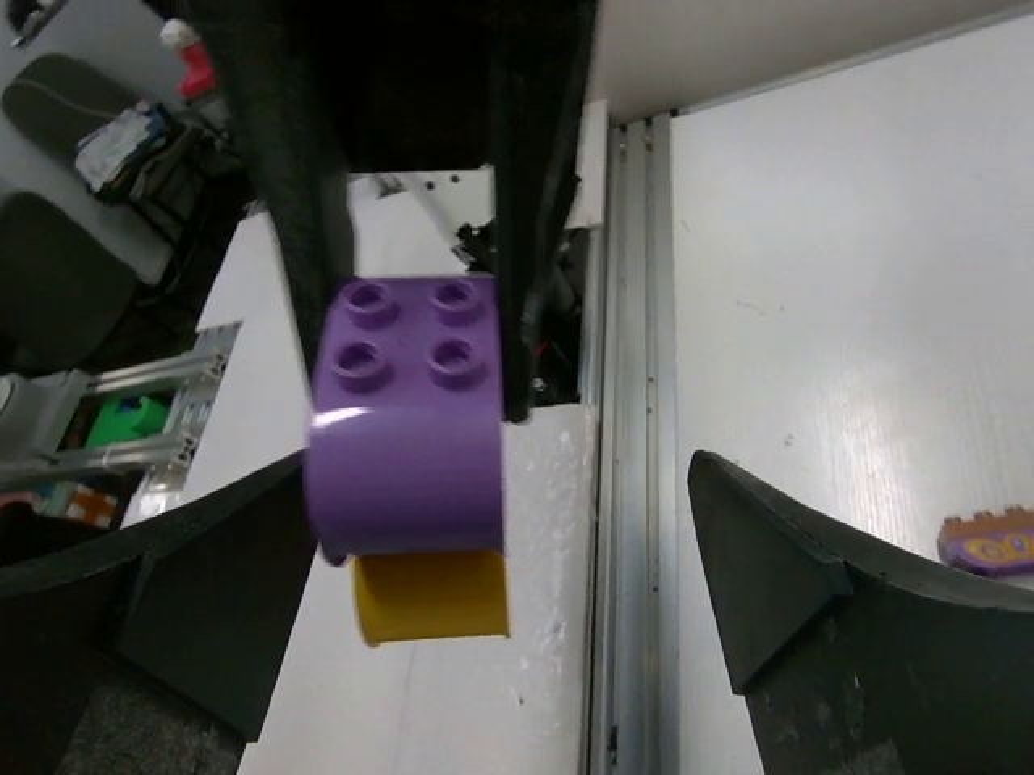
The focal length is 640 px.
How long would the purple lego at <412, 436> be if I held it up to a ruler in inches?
2.1 in or so.
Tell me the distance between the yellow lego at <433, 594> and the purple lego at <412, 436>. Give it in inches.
I'd say 1.6 in.
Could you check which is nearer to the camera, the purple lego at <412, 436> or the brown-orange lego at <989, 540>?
The purple lego, by the look of it.
